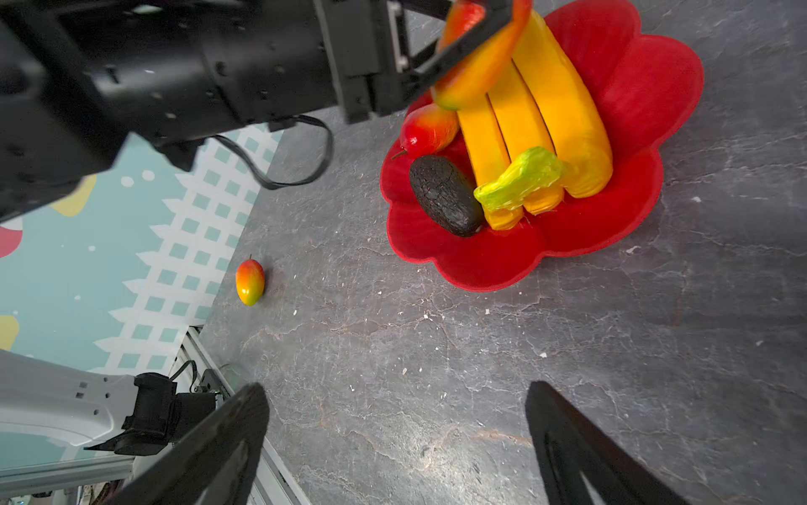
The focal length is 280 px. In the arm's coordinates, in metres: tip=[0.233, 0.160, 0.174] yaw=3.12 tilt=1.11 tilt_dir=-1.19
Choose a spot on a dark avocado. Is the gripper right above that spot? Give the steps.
Dark avocado: pixel (444, 190)
Spot straight below the gripper: (531, 403)
Gap right in the image ≈ -0.027 m
Gap up in the image ≈ 0.165 m
Image right, in the arm's axes = (cos(yaw), sin(yaw)) = (cos(3.12), sin(3.12)) = (-1.000, 0.022)
Image up, in the arm's axes = (-sin(yaw), cos(yaw)) = (-0.022, -1.000)
Move = gap right * image right + gap up * image up = -0.027 * (-1.000, 0.022) + 0.165 * (-0.022, -1.000) = (0.023, -0.166) m
Target = tip + move = (0.233, 0.160) + (0.023, -0.166) = (0.256, -0.006) m
Length of the move = sqrt(0.023^2 + (-0.166)^2) = 0.168 m
Lined up (within 0.02 m)? 0.168 >= 0.02, so no
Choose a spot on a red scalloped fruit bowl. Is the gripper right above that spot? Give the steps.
Red scalloped fruit bowl: pixel (640, 72)
Spot straight below the gripper: (531, 403)
Gap right in the image ≈ 0.131 m
Gap up in the image ≈ 0.193 m
Image right, in the arm's axes = (cos(yaw), sin(yaw)) = (cos(3.12), sin(3.12)) = (-1.000, 0.022)
Image up, in the arm's axes = (-sin(yaw), cos(yaw)) = (-0.022, -1.000)
Move = gap right * image right + gap up * image up = 0.131 * (-1.000, 0.022) + 0.193 * (-0.022, -1.000) = (-0.135, -0.190) m
Target = tip + move = (0.233, 0.160) + (-0.135, -0.190) = (0.098, -0.030) m
Length of the move = sqrt((-0.135)^2 + (-0.190)^2) = 0.233 m
Lined up (within 0.02 m)? 0.233 >= 0.02, so no
